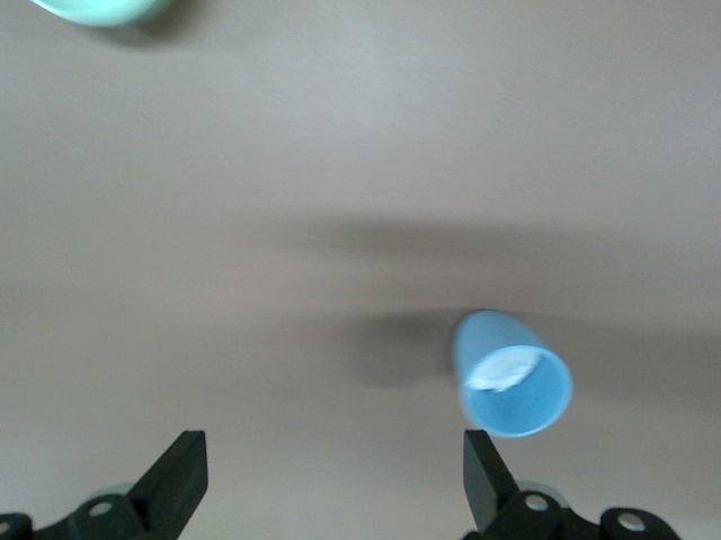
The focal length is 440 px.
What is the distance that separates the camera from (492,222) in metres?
0.390

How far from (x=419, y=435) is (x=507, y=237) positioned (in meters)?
0.225

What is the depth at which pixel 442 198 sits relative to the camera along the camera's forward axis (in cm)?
38.6

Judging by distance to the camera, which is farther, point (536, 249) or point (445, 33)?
point (536, 249)

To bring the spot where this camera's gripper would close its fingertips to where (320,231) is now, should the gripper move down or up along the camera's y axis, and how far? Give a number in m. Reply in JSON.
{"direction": "up", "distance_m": 0.102}

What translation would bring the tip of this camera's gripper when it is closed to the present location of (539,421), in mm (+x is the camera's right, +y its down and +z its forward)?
(150, 54, 181)

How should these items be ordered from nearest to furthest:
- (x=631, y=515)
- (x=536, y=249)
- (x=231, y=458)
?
(x=631, y=515) → (x=536, y=249) → (x=231, y=458)

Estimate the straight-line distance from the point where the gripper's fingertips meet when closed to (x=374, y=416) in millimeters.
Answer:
303

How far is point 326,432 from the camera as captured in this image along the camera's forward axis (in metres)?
0.462

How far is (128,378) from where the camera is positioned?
0.453 meters

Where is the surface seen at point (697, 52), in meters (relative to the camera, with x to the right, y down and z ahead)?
(0.264, -0.176, 0.343)

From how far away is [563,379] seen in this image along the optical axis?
33.0 cm

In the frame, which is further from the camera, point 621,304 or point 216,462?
point 216,462

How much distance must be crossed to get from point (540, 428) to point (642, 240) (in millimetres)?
194

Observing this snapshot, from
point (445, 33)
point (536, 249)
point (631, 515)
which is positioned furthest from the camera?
point (536, 249)

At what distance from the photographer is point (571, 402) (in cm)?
43.8

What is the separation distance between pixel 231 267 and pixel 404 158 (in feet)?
0.621

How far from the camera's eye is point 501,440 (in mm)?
456

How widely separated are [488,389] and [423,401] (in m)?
0.079

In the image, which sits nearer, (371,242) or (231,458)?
(371,242)

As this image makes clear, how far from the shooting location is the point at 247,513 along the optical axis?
49.9 centimetres

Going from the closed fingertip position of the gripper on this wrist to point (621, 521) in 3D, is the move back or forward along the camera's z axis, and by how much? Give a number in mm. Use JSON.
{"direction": "back", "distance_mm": 69}

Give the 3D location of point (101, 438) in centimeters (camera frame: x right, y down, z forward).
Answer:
(-28.9, 18.0, 47.7)

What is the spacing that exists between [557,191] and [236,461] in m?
0.428

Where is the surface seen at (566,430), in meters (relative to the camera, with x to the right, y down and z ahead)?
(0.209, 0.161, 0.449)

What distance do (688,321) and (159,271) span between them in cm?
50.5

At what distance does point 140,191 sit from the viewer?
1.296 ft
